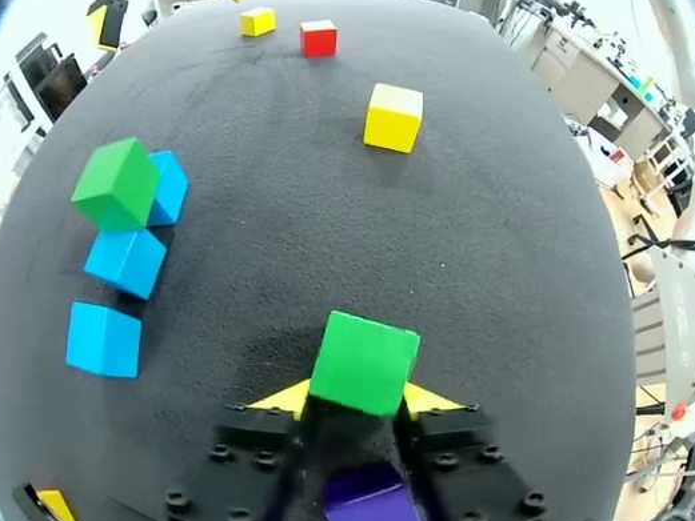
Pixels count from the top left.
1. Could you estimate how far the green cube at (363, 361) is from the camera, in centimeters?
Maybe 8.7 centimeters.
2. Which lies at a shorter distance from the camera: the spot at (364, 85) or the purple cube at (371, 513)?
It looks like the purple cube at (371, 513) is nearer.
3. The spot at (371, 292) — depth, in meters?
Maybe 0.130 meters.
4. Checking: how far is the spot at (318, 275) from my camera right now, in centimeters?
Approximately 13.2 centimeters.
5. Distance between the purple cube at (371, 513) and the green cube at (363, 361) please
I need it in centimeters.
That's roughly 5.7 centimeters.
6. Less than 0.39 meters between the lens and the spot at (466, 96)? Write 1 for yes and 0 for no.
1
